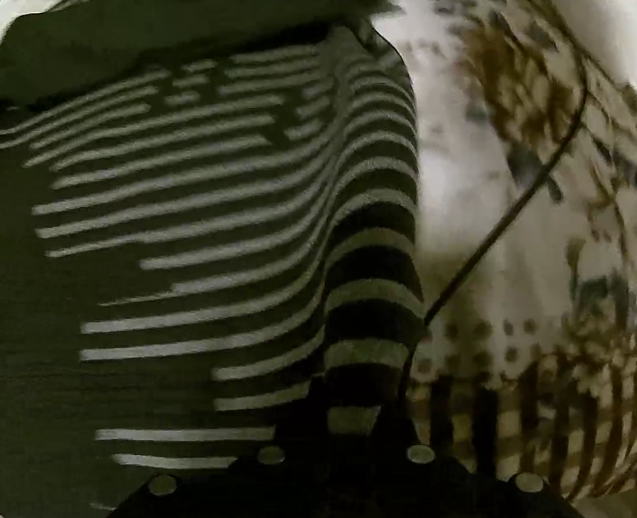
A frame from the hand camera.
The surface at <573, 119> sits 9.5 inches from the camera.
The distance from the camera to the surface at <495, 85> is 9.7 inches.
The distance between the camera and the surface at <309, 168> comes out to 7.7 inches.
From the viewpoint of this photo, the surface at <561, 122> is 9.4 inches away.
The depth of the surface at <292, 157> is 7.8 inches.
